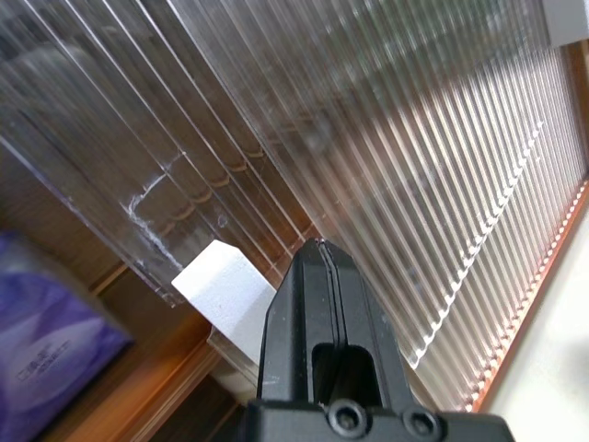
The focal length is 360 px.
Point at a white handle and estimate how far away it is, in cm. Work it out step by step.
Pixel: (224, 286)
Edge pixels: (212, 323), (262, 274)
Size in pixels = sqrt((262 - 212)**2 + (323 - 274)**2) = 70 px
Physical size ~ 1.6 cm
Depth = focal length * physical size / size in pixels = 360 * 1.6 / 70 = 8.2 cm
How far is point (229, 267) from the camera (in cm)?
8.6
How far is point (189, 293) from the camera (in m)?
0.083
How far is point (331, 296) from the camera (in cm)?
7.6
